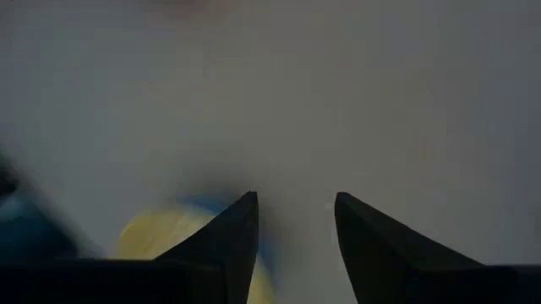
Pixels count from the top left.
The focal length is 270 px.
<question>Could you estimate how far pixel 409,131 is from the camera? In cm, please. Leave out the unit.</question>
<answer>17.3</answer>
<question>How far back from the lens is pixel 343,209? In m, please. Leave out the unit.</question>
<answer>0.092</answer>
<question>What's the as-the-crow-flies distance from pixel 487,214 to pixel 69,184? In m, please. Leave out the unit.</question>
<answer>0.390</answer>
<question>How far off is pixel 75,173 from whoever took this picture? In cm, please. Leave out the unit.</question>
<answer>29.8</answer>
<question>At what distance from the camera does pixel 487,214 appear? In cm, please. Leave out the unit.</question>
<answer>17.2</answer>
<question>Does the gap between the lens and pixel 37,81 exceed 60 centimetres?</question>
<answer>No.</answer>
